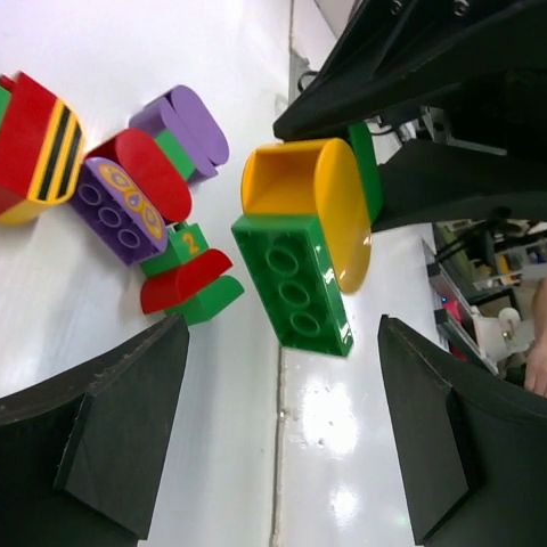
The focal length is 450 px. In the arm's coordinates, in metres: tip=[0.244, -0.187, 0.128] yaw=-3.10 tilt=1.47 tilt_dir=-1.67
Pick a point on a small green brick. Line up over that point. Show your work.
Small green brick: pixel (166, 141)
Going straight down, the gripper lands at: (63, 393)
Gap right in the image ≈ 0.009 m
Gap up in the image ≈ 0.160 m
Image right, in the arm's axes = (cos(yaw), sin(yaw)) = (cos(-3.10), sin(-3.10)) = (-0.999, -0.042)
Image up, in the arm's axes = (-sin(yaw), cos(yaw)) = (0.042, -0.999)
Move = gap right × image right + gap up × image up = 0.009 × (-0.999, -0.042) + 0.160 × (0.042, -0.999) = (-0.002, -0.160) m
New position = tip + move = (0.244, -0.187) + (-0.002, -0.160) = (0.242, -0.347) m
Distance to move = √((-0.002)² + (-0.160)²) = 0.160 m
Lined up to begin with (within 0.02 m)? 0.160 ≥ 0.02, so no
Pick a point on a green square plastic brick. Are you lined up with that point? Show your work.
Green square plastic brick: pixel (283, 250)
Going straight down, the gripper lands at: (63, 393)
Gap right in the image ≈ -0.012 m (as if seen from straight overhead; perspective puts the point's pixel right of the landing spot)
Gap up in the image ≈ 0.022 m
Image right, in the arm's axes = (cos(yaw), sin(yaw)) = (cos(-3.10), sin(-3.10)) = (-0.999, -0.042)
Image up, in the arm's axes = (-sin(yaw), cos(yaw)) = (0.042, -0.999)
Move = gap right × image right + gap up × image up = -0.012 × (-0.999, -0.042) + 0.022 × (0.042, -0.999) = (0.013, -0.021) m
New position = tip + move = (0.244, -0.187) + (0.013, -0.021) = (0.257, -0.208) m
Distance to move = √(0.013² + (-0.021)²) = 0.025 m
Lined up (within 0.02 m)? 0.025 ≥ 0.02, so no
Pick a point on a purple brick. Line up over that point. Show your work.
Purple brick: pixel (108, 199)
Going straight down, the gripper lands at: (63, 393)
Gap right in the image ≈ -0.015 m (as if seen from straight overhead; perspective puts the point's pixel right of the landing spot)
Gap up in the image ≈ 0.098 m
Image right, in the arm's axes = (cos(yaw), sin(yaw)) = (cos(-3.10), sin(-3.10)) = (-0.999, -0.042)
Image up, in the arm's axes = (-sin(yaw), cos(yaw)) = (0.042, -0.999)
Move = gap right × image right + gap up × image up = -0.015 × (-0.999, -0.042) + 0.098 × (0.042, -0.999) = (0.019, -0.097) m
New position = tip + move = (0.244, -0.187) + (0.019, -0.097) = (0.263, -0.284) m
Distance to move = √(0.019² + (-0.097)²) = 0.099 m
Lined up to begin with (within 0.02 m)? 0.099 ≥ 0.02, so no
